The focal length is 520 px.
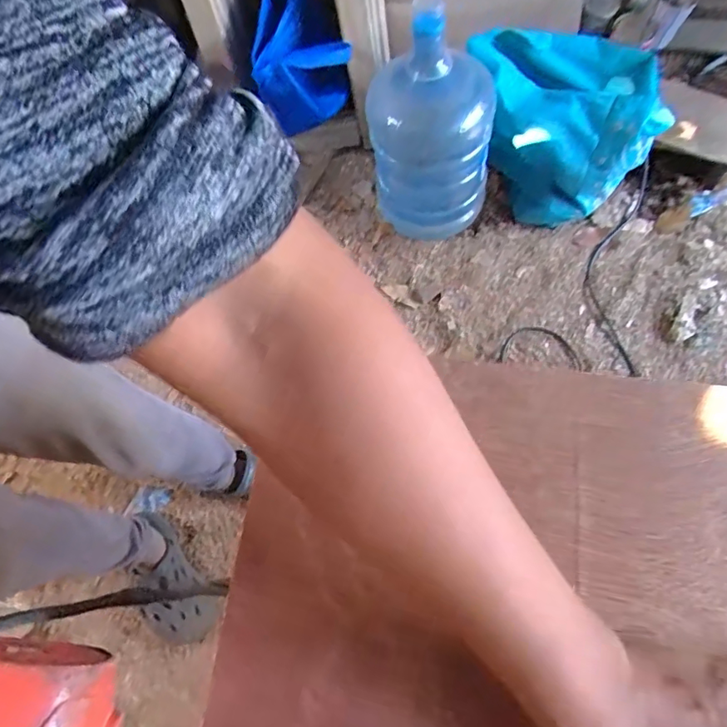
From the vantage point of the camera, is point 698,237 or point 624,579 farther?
point 698,237

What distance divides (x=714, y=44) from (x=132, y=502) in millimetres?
1672

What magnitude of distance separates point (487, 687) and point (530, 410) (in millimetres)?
158

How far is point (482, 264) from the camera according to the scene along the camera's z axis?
1.260 metres

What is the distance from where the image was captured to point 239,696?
0.282 metres

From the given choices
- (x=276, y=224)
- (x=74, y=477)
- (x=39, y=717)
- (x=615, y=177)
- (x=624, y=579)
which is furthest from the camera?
(x=74, y=477)

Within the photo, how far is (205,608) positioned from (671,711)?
3.049 ft

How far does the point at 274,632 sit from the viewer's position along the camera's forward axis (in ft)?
0.978

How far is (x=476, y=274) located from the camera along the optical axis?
1210 millimetres

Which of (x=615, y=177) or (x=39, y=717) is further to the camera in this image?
(x=615, y=177)

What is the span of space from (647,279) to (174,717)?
130.6 cm

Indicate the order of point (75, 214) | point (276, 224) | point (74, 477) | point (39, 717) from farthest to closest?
point (74, 477) > point (39, 717) > point (276, 224) > point (75, 214)

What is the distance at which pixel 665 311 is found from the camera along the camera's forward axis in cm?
113.4

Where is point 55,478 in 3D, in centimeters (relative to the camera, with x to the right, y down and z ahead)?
(-71.7, 26.8, 120.1)

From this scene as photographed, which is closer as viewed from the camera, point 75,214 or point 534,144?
point 75,214

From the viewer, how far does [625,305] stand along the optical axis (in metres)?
1.162

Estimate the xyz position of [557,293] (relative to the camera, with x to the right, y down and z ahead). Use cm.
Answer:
(45.2, -16.3, 120.1)

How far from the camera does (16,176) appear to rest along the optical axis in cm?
12.9

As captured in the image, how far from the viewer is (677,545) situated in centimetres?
29.8

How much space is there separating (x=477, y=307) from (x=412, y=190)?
1.008 feet

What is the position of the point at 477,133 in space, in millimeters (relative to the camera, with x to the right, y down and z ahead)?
(220, -446, 1002)

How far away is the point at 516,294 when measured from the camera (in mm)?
1208
